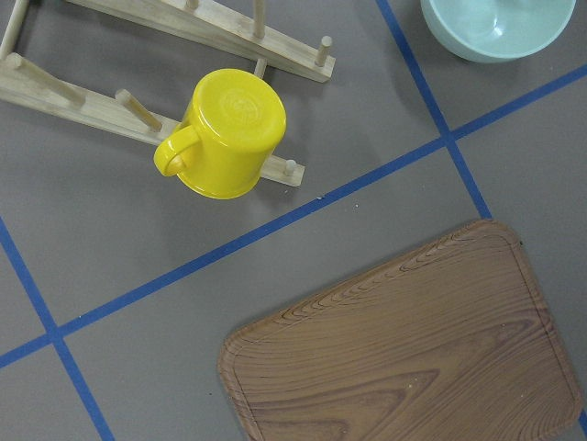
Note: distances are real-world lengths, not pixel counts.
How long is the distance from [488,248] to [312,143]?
0.620 feet

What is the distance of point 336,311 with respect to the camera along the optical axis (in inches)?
14.97

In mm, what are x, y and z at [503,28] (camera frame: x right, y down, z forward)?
(198, -182, 399)

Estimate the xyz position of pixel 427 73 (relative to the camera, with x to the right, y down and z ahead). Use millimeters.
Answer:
(128, -141, 405)

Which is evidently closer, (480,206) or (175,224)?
(175,224)

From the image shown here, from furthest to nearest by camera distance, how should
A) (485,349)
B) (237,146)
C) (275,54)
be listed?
(485,349) > (275,54) > (237,146)

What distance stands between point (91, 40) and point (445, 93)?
0.329m

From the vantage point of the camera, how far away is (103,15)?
37.9cm

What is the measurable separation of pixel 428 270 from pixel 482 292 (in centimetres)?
5.5

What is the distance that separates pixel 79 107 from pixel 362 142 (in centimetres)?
23.9

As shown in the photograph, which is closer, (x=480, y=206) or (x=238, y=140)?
(x=238, y=140)

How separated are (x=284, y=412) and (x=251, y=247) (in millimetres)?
148

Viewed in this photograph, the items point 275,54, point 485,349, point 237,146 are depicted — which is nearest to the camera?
point 237,146

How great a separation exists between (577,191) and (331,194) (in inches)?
9.63

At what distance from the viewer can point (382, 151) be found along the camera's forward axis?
401 millimetres

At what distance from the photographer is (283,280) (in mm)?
391

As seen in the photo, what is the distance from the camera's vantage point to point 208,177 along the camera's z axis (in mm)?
306

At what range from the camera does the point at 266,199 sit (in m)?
0.391

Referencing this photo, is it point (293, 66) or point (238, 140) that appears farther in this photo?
point (293, 66)

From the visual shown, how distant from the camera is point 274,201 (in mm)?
392

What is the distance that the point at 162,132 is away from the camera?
1.100 feet

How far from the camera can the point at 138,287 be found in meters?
0.380

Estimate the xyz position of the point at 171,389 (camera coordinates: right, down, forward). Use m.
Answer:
(-0.109, 0.149, 0.380)
